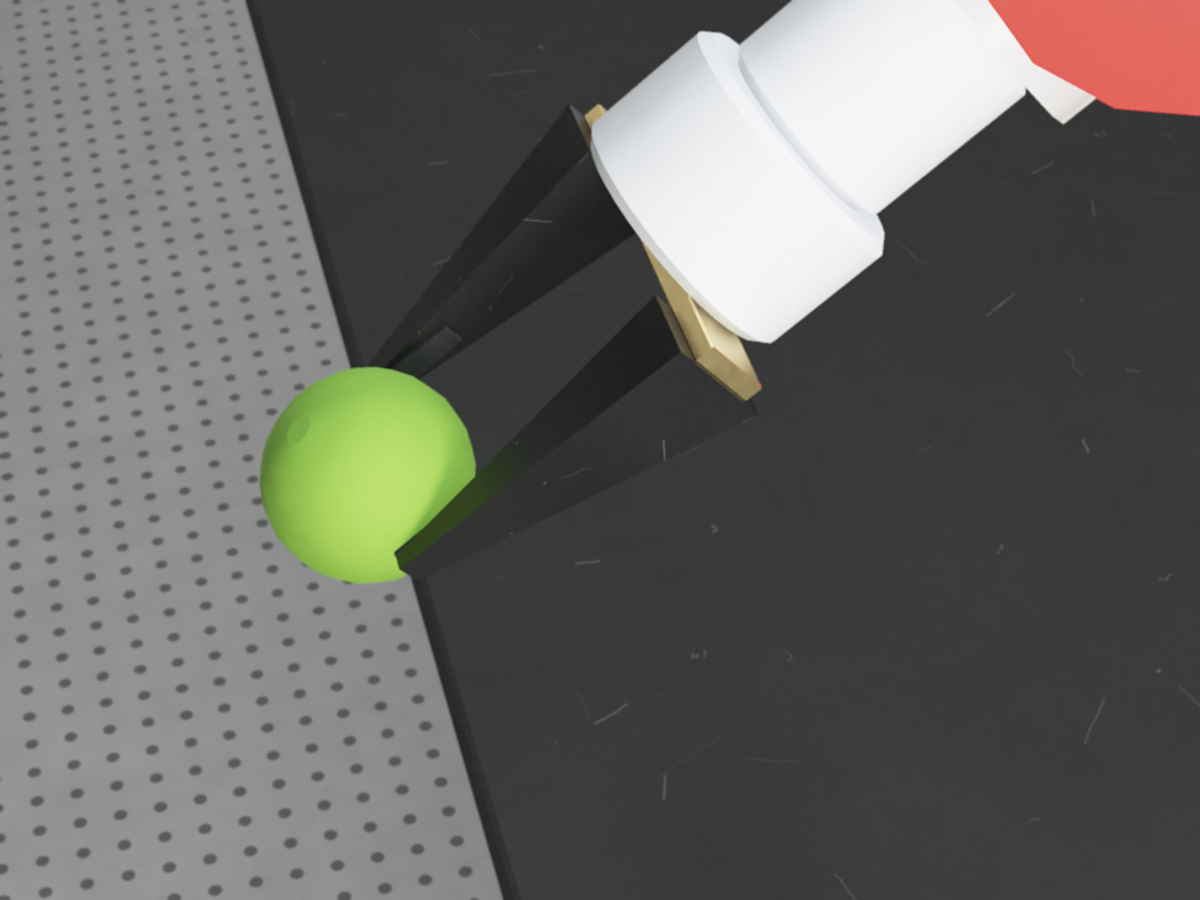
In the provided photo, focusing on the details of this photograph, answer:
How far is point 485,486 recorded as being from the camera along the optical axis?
58.9 cm

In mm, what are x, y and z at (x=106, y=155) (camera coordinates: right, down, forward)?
(-486, -290, 2214)

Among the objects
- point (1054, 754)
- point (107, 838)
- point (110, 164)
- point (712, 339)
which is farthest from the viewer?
point (110, 164)

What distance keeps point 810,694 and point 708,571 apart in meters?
0.075

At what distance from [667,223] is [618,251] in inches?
19.06

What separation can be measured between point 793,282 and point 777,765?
278mm

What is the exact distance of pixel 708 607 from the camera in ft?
2.830

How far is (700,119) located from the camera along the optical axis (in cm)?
55.9

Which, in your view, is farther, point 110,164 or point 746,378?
point 110,164

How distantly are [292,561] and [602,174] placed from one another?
122.6 cm

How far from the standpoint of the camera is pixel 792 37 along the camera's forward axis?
1.845 ft

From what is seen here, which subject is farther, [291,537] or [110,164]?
[110,164]

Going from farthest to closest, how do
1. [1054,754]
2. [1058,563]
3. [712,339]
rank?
[1058,563] > [1054,754] > [712,339]

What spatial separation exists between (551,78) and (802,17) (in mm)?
610

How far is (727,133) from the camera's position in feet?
1.821

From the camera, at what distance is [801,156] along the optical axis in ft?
1.847

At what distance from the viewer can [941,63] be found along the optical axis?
1.803 feet

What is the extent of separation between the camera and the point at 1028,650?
844 mm

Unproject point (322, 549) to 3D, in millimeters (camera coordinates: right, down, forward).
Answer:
(-75, 27, 607)

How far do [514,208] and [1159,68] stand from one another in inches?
7.25

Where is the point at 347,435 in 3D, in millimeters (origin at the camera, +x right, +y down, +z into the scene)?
(-67, -4, 601)

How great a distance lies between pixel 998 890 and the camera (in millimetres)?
757

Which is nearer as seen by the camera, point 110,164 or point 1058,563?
point 1058,563
